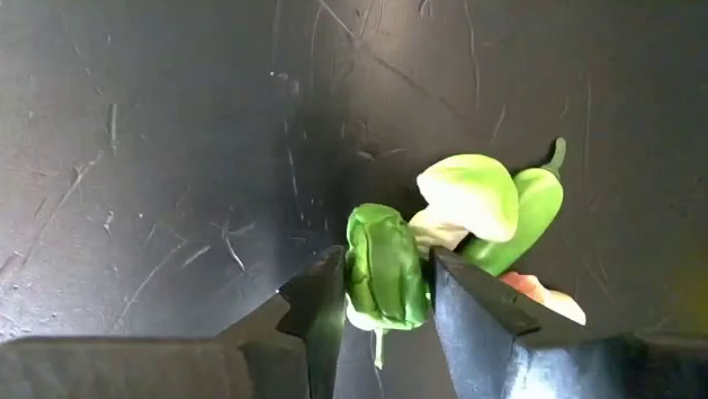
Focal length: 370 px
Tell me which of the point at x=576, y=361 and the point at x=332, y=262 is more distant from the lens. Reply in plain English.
My answer is the point at x=332, y=262.

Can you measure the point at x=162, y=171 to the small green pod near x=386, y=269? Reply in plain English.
It comes to 7.1 cm.

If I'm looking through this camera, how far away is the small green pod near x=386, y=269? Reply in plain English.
Roughly 9.2 cm from the viewpoint.

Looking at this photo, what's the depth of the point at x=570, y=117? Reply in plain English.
Estimated at 10.6 cm.

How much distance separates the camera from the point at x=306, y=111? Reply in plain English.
Approximately 10.5 cm.

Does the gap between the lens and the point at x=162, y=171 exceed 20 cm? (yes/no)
No

